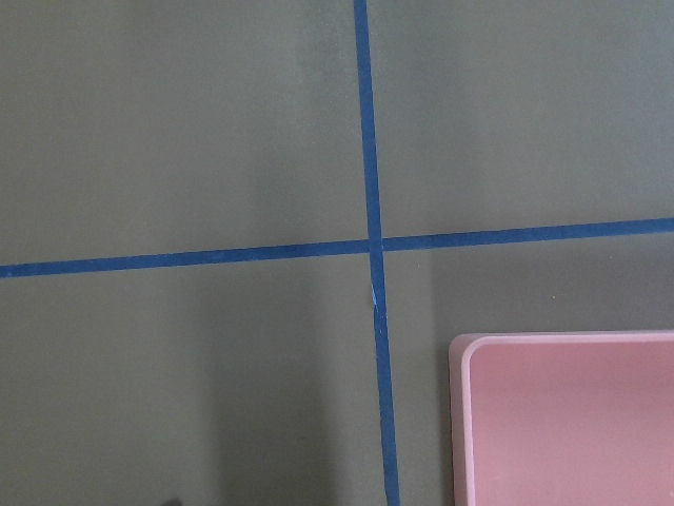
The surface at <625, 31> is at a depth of 36.2 cm.
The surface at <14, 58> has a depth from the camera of 39.1 cm.
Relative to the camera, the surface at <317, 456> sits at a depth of 36.0 cm.
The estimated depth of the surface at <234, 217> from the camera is 37.3 cm.
